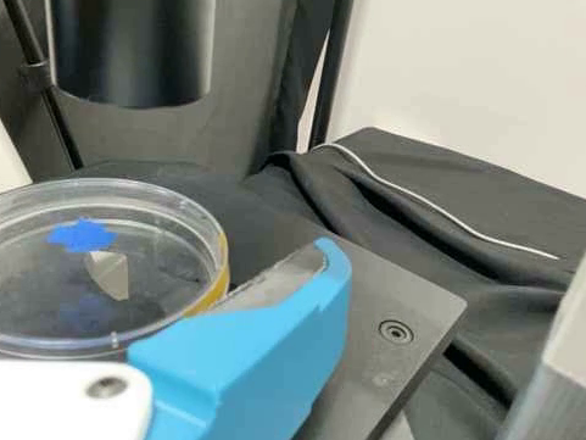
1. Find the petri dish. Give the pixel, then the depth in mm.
<20, 316>, 153 mm
